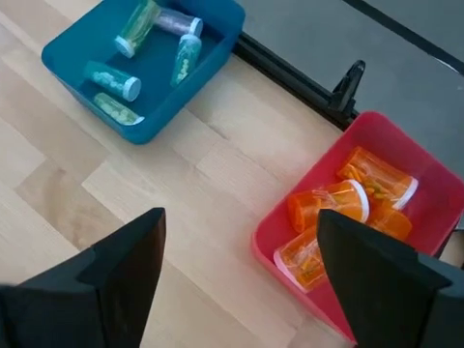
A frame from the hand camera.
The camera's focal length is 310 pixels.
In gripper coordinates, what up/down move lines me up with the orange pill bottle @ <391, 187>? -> Down by 6.8 cm.
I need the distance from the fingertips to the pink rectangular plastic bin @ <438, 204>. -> Around 29.8 cm.
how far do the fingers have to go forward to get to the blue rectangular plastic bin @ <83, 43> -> Around 26.9 cm.
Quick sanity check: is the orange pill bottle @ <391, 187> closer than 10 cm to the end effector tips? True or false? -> False.
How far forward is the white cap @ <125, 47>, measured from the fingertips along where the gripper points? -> Around 29.5 cm.
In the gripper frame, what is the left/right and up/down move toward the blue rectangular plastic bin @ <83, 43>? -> Left by 14.9 cm, up by 6.9 cm.
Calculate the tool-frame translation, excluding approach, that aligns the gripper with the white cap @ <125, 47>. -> Left by 11.1 cm, up by 6.6 cm.
